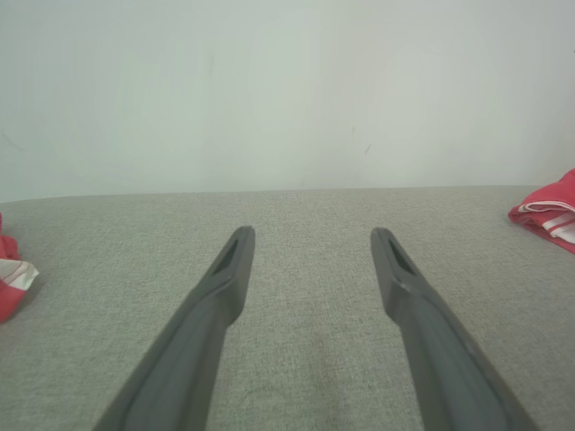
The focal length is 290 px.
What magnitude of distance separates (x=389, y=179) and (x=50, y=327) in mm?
544

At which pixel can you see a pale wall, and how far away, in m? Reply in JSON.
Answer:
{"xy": [277, 90], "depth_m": 0.469}

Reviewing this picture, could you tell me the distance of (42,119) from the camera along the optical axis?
1.474ft

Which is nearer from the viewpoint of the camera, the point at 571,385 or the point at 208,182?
the point at 571,385

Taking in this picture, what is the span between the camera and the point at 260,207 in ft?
1.028

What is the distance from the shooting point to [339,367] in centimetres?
15.2

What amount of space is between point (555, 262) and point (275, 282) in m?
0.246

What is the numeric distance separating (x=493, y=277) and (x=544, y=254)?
77 millimetres

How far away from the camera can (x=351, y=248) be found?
0.244 m

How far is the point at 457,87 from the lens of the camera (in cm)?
49.8

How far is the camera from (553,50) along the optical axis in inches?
19.09

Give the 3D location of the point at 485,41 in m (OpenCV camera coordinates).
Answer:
(0.333, -0.294, 0.467)

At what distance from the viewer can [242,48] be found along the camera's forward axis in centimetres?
43.7

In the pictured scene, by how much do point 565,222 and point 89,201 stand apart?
1.623 ft

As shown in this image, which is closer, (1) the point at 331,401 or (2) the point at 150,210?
(1) the point at 331,401

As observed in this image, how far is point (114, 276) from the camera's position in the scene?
8.37 inches

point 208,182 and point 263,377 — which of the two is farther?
point 208,182

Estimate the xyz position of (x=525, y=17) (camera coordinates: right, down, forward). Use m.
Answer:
(0.398, -0.334, 0.455)
